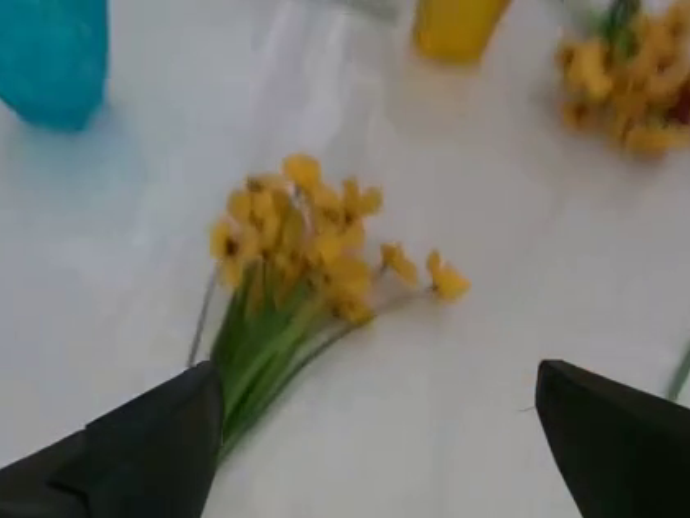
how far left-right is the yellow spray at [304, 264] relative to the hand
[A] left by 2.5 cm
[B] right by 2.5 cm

A

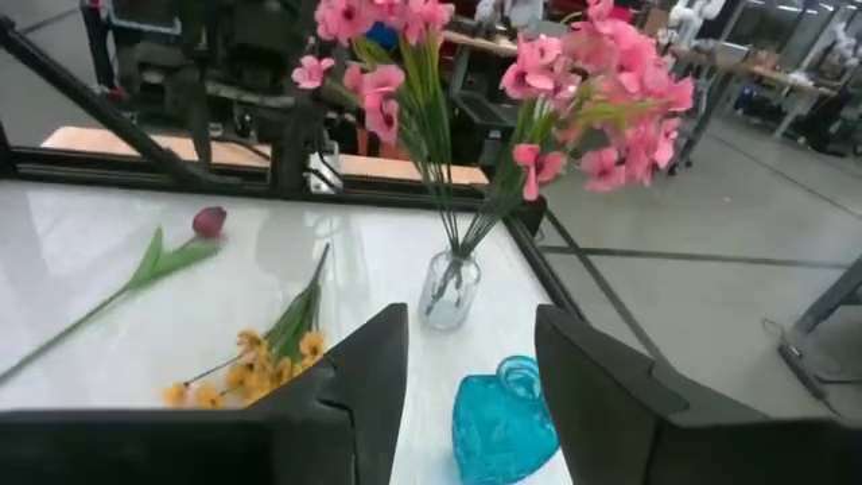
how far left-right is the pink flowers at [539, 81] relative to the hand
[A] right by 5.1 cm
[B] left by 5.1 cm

A

